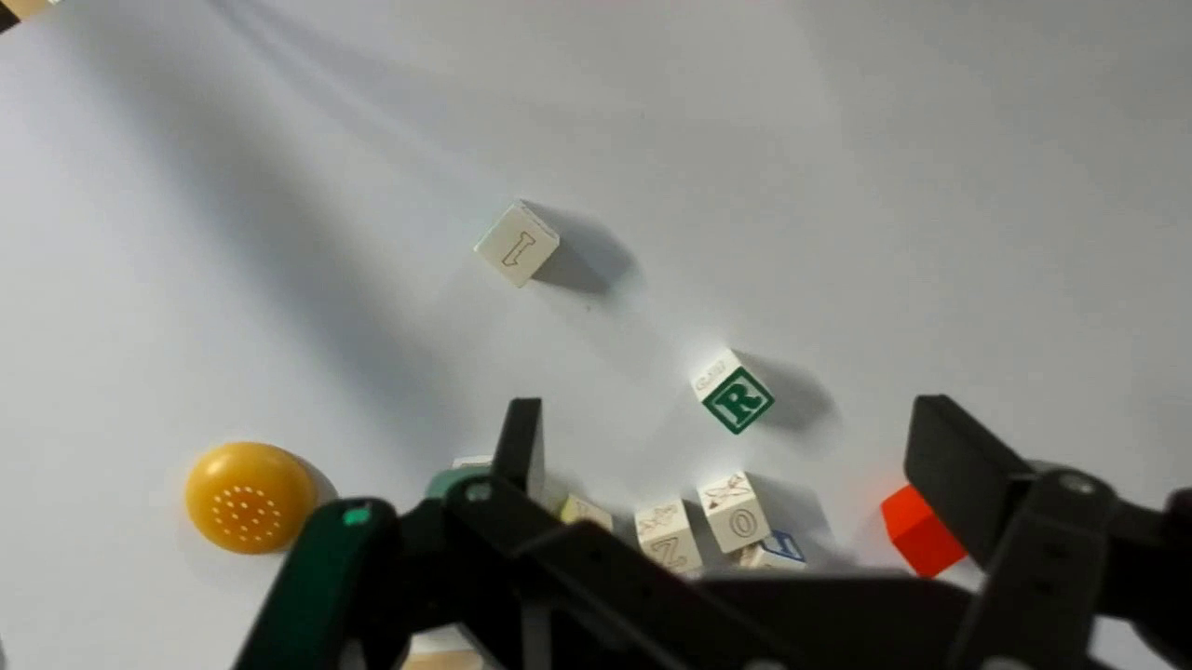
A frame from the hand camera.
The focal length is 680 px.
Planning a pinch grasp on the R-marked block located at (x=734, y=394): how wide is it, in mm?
My estimate is 39 millimeters.

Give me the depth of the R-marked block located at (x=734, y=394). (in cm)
36.8 centimeters from the camera.

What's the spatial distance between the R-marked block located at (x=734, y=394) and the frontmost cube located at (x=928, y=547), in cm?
About 15.6 centimeters, straight-line.

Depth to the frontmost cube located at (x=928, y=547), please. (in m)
I'd estimate 0.402 meters.

